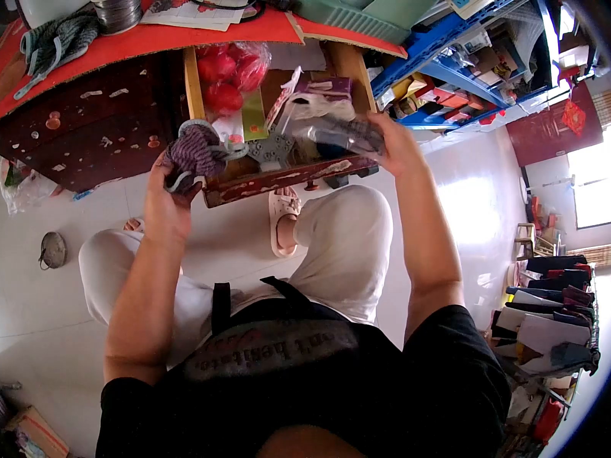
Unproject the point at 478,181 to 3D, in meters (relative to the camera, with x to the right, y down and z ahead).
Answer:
(1.353, -0.347, 1.430)

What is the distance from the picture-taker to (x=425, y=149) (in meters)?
1.339

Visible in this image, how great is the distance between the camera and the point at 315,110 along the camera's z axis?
30.9cm

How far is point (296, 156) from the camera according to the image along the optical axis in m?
0.447

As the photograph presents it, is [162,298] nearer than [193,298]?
Yes

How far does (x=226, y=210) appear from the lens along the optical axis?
2.380 feet

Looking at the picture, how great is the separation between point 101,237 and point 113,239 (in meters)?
0.022

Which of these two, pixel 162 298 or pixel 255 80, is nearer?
pixel 162 298

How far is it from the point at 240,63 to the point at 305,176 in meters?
0.221

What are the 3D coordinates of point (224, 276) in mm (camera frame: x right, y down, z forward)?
(-254, 153, 706)

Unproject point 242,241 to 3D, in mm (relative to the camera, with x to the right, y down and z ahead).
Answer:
(-206, 42, 752)

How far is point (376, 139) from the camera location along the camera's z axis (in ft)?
1.045

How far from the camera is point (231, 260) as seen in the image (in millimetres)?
728

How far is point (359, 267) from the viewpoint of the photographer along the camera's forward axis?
0.412 m

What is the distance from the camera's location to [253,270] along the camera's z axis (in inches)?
29.60

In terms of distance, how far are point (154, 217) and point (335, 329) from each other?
255mm

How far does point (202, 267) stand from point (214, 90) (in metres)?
0.545

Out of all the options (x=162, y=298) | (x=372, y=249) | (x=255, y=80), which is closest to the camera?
(x=162, y=298)

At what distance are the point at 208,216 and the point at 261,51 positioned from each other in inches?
21.07

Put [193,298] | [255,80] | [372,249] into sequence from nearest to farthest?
[255,80], [193,298], [372,249]

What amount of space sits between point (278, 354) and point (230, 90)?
0.364 m

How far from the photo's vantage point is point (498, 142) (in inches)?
65.73

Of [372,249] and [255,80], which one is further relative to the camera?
[372,249]
